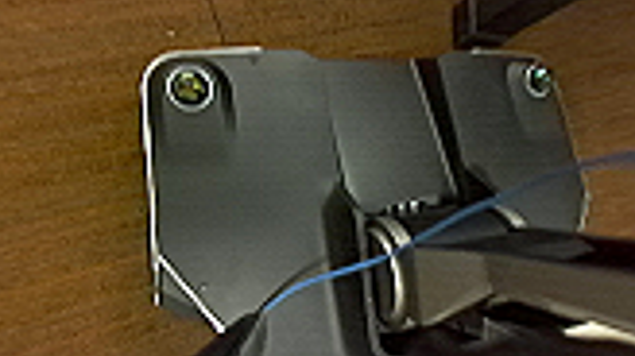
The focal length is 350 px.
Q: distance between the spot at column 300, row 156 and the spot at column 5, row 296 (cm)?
approximately 48.2 cm

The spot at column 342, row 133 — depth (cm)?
approximately 49.1 cm

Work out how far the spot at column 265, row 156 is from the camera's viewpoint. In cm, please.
approximately 42.8 cm

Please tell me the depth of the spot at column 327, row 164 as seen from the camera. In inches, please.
approximately 17.5 in

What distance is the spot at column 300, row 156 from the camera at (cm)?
approximately 43.9 cm

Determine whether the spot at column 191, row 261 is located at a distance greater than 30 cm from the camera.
yes

